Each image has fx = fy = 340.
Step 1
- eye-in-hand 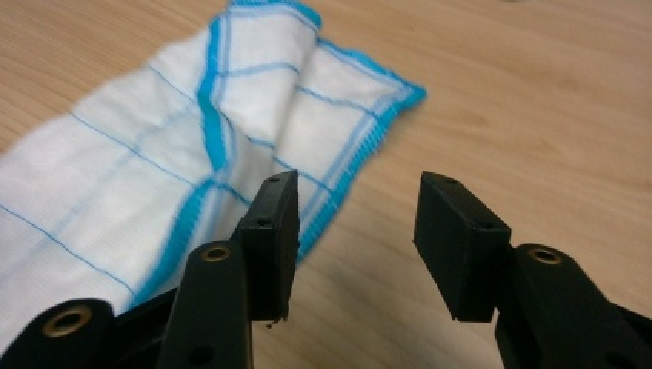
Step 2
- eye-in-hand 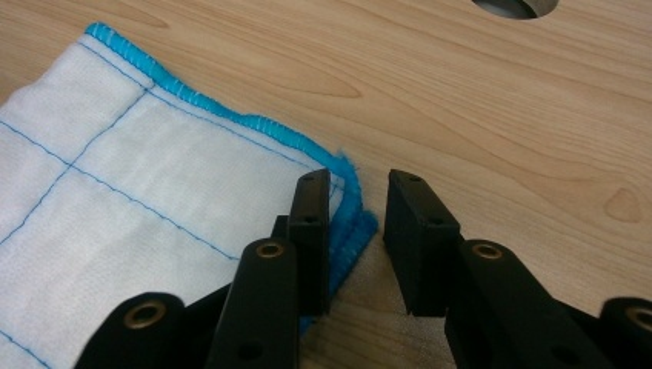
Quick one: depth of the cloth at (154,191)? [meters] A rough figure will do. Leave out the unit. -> 0.10
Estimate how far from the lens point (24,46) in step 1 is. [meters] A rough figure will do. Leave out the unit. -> 0.20
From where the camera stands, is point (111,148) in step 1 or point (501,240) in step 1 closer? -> point (501,240) in step 1
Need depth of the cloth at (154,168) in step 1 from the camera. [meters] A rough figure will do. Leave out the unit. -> 0.15
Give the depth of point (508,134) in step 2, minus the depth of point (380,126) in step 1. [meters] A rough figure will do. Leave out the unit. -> -0.03
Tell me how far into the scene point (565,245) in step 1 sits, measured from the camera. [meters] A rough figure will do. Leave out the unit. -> 0.15
